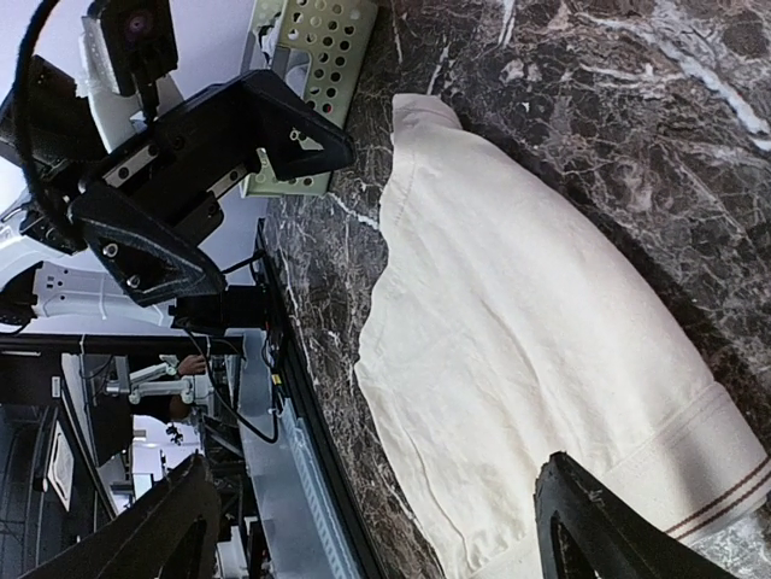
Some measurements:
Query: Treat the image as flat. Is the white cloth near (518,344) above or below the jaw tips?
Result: The white cloth near (518,344) appears above the jaw tips in the image.
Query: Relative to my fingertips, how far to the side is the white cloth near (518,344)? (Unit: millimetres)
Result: Taken left-right from the claw, the white cloth near (518,344) is located 58 millimetres right.
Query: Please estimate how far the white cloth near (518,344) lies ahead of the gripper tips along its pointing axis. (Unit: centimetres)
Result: Looking down the gripper's axis, the fingertips are behind the white cloth near (518,344) by 7.2 centimetres.
